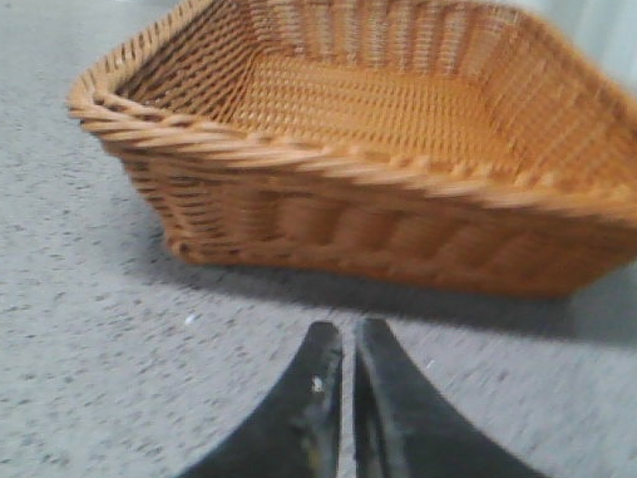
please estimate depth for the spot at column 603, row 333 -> 25 centimetres
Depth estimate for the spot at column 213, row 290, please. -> 24 centimetres
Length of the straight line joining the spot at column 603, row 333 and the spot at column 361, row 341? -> 18 centimetres
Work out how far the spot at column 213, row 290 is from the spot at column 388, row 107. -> 22 centimetres
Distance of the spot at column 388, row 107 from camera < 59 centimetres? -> yes
